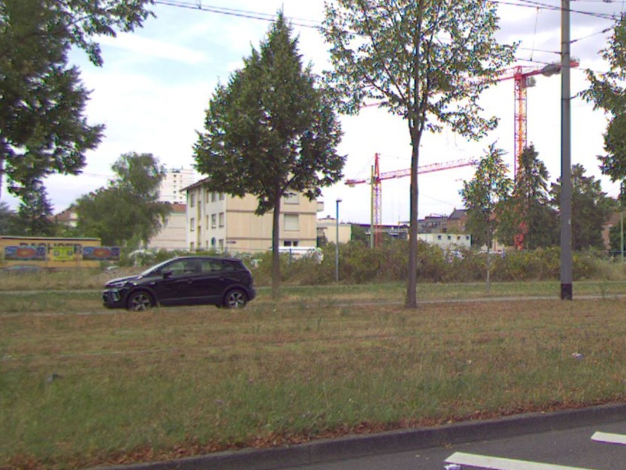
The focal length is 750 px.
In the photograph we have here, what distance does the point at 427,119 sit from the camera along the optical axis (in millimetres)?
19290

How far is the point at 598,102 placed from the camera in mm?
23143

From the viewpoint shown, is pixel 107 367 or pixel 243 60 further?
pixel 243 60

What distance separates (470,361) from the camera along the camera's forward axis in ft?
26.9

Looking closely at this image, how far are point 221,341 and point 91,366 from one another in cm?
227

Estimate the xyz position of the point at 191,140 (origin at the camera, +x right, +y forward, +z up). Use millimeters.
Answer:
(-4759, 31901, 3688)

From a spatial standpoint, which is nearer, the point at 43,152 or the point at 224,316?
the point at 224,316

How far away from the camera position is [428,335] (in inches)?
432

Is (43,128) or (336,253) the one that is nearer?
(43,128)

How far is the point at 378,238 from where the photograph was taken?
44.3 metres

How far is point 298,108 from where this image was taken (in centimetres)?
3204

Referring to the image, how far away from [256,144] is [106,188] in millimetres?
51195

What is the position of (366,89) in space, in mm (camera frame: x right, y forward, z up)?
(1368, 19208, 3551)

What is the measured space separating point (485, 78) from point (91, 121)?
15247 mm

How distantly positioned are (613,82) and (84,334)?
19.6 meters

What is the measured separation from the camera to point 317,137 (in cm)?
3100

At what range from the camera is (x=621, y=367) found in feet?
24.5

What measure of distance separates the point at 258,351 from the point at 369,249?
1359 inches

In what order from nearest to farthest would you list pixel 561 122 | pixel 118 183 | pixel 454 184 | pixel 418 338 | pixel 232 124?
1. pixel 418 338
2. pixel 561 122
3. pixel 232 124
4. pixel 454 184
5. pixel 118 183

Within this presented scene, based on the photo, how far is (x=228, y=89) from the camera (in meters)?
30.8

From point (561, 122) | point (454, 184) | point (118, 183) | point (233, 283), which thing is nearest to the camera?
point (561, 122)

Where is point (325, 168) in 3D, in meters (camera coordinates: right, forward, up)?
(0.61, 31.61, 2.66)

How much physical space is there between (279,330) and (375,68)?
892cm
